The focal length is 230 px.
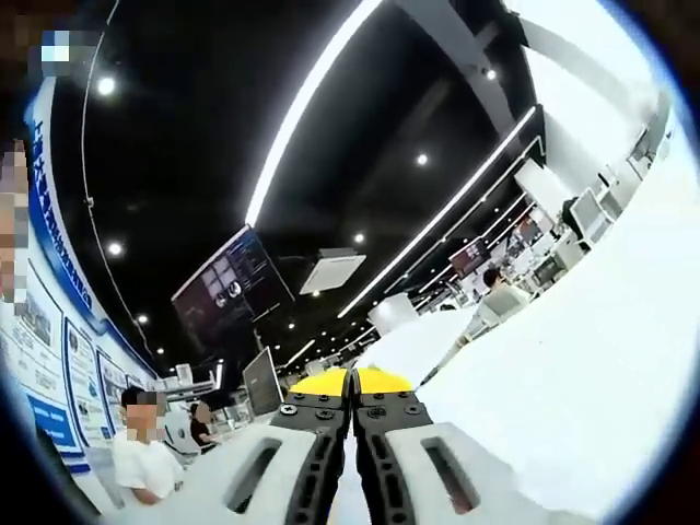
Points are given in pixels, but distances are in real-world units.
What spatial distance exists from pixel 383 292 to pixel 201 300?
514.4 cm

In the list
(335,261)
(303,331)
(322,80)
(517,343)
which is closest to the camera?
(517,343)

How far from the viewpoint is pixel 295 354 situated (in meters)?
5.280

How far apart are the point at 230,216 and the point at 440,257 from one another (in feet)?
15.611

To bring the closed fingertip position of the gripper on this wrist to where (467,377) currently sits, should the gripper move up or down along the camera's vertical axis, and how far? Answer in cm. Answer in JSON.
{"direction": "down", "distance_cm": 26.7}

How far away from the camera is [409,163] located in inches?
120.40

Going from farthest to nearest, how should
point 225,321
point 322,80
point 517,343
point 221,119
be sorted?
point 221,119 → point 322,80 → point 225,321 → point 517,343

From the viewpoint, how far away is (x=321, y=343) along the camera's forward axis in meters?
5.243

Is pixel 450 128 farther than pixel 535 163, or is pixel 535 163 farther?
pixel 535 163

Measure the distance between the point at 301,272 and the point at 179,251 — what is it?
202.9 centimetres

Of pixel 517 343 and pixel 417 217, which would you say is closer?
pixel 517 343

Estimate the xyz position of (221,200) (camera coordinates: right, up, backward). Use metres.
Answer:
(-1.435, 0.724, -2.205)

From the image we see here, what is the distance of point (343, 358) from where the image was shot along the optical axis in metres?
4.813

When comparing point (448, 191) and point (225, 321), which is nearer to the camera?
point (225, 321)

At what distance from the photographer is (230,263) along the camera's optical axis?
0.827m

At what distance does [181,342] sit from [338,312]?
3887 millimetres

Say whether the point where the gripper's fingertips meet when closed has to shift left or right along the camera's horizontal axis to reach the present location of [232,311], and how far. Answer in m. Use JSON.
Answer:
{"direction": "left", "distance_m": 0.484}

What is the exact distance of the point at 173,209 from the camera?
1.926 metres

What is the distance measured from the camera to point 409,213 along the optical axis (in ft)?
13.283

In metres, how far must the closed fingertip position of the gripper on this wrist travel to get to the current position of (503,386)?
0.395

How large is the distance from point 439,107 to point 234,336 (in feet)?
10.623

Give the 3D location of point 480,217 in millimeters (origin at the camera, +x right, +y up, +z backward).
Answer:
(3499, 1310, -5407)

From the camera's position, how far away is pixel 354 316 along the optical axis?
5460mm

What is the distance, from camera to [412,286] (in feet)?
18.363

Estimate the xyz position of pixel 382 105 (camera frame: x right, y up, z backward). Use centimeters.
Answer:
(35.3, 178.9, -210.6)

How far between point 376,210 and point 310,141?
5.653ft

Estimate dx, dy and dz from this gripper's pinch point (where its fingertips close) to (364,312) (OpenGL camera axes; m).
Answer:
(0.337, -1.093, -5.481)
